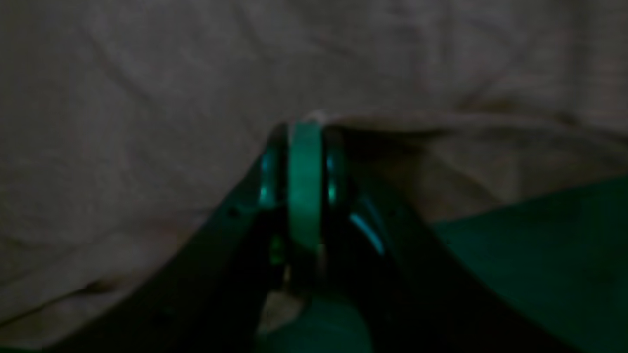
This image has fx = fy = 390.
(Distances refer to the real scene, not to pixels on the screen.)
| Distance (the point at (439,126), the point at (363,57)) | 1.8 inches |
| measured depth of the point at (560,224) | 5.7 inches |
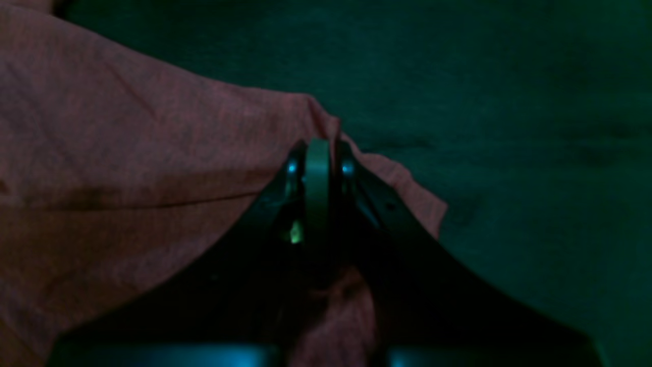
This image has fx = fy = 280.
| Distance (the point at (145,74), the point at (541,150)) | 6.9 inches |
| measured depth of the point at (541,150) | 4.9 inches |
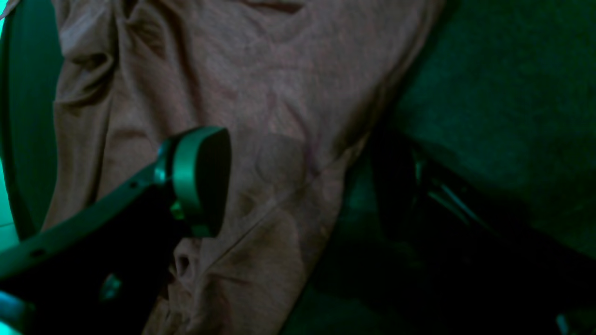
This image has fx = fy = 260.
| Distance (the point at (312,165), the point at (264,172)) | 1.1 inches |
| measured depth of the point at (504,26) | 3.4 inches |
